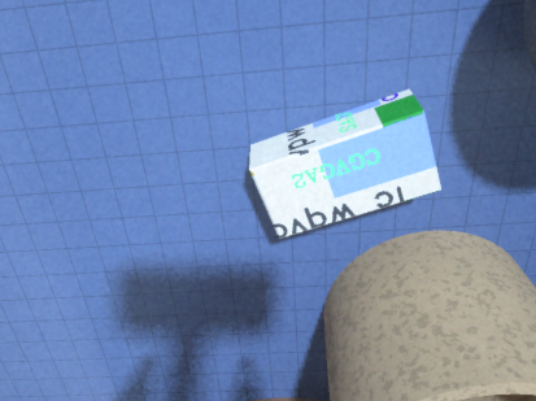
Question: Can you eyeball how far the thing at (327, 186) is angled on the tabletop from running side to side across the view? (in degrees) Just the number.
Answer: 20

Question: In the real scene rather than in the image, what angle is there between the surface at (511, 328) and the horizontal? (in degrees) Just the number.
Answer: 89

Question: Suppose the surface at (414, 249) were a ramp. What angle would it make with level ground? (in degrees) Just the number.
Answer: 87

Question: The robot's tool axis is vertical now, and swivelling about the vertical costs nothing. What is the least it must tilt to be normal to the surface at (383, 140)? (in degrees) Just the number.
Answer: 0

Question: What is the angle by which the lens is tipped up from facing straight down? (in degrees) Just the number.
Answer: 31

